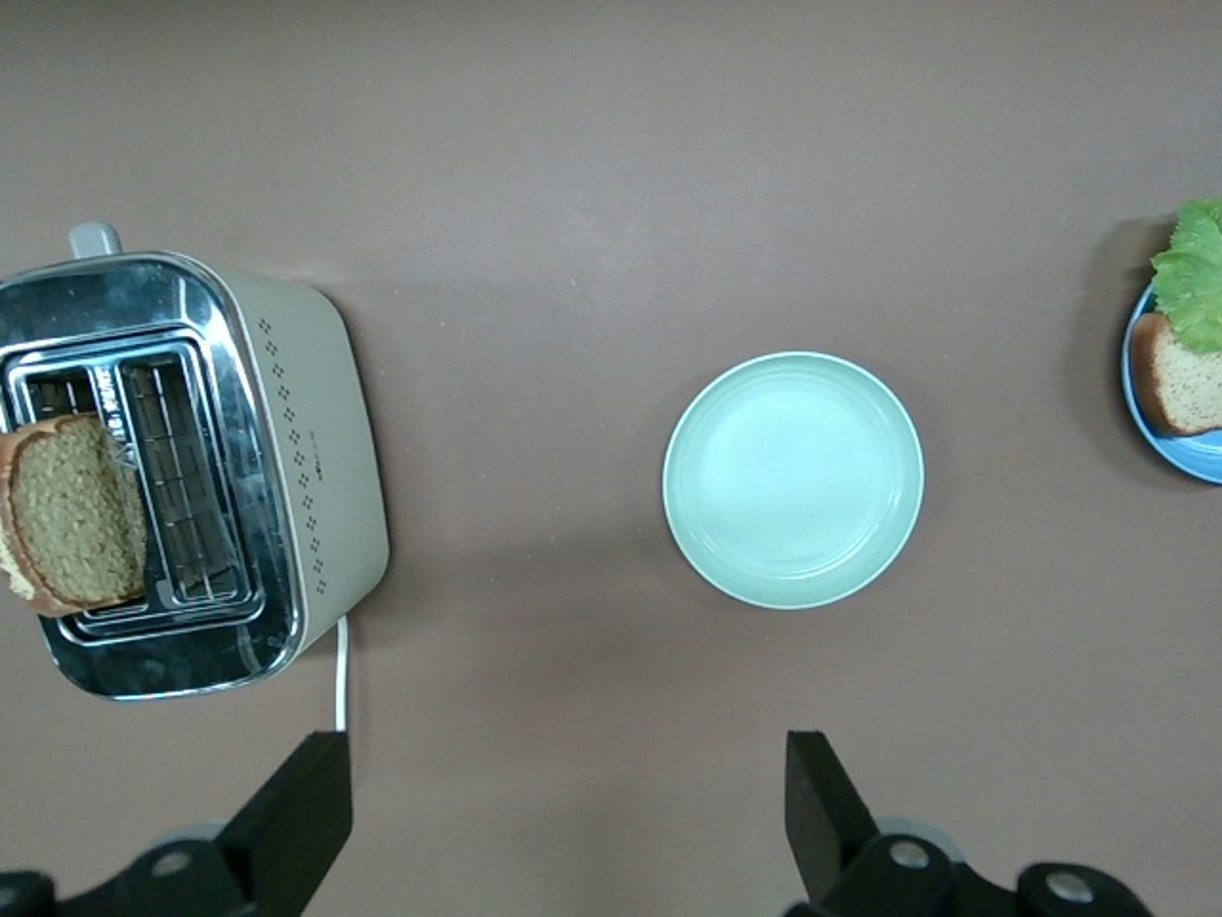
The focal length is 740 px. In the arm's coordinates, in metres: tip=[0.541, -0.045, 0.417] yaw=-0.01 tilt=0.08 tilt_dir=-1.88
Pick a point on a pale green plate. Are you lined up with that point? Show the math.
Pale green plate: at (795, 469)
Spot straight below the gripper: (617, 457)
Offset right in the image ≈ 0.139 m
Offset up in the image ≈ -0.012 m
Image right, in the arm's axes = (cos(yaw), sin(yaw)) = (cos(-0.01), sin(-0.01)) = (1.000, -0.010)
Image up, in the arm's axes = (-sin(yaw), cos(yaw)) = (0.010, 1.000)
Move = offset right × image right + offset up × image up = 0.139 × (1.000, -0.010) + (-0.012) × (0.010, 1.000) = (0.139, -0.013) m
New position = tip + move = (0.541, -0.045) + (0.139, -0.013) = (0.680, -0.058) m
Length of the move = √(0.139² + (-0.013)²) = 0.140 m
Lined up (within 0.02 m)? 0.140 ≥ 0.02, so no
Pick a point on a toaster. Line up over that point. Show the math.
Toaster: at (218, 373)
Spot straight below the gripper: (617, 457)
Offset right in the image ≈ -0.211 m
Offset up in the image ≈ 0.077 m
Image right, in the arm's axes = (cos(yaw), sin(yaw)) = (cos(-0.01), sin(-0.01)) = (1.000, -0.010)
Image up, in the arm's axes = (-sin(yaw), cos(yaw)) = (0.010, 1.000)
Move = offset right × image right + offset up × image up = -0.211 × (1.000, -0.010) + 0.077 × (0.010, 1.000) = (-0.210, 0.079) m
New position = tip + move = (0.541, -0.045) + (-0.210, 0.079) = (0.331, 0.034) m
Length of the move = √((-0.210)² + 0.079²) = 0.224 m
Lined up before the move (within 0.02 m)? 0.224 ≥ 0.02, so no
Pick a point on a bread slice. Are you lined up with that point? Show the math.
Bread slice: at (73, 533)
Spot straight below the gripper: (617, 457)
Offset right in the image ≈ -0.286 m
Offset up in the image ≈ -0.006 m
Image right, in the arm's axes = (cos(yaw), sin(yaw)) = (cos(-0.01), sin(-0.01)) = (1.000, -0.010)
Image up, in the arm's axes = (-sin(yaw), cos(yaw)) = (0.010, 1.000)
Move = offset right × image right + offset up × image up = -0.286 × (1.000, -0.010) + (-0.006) × (0.010, 1.000) = (-0.286, -0.003) m
New position = tip + move = (0.541, -0.045) + (-0.286, -0.003) = (0.255, -0.048) m
Length of the move = √((-0.286)² + (-0.003)²) = 0.286 m
Lined up (within 0.02 m)? 0.286 ≥ 0.02, so no
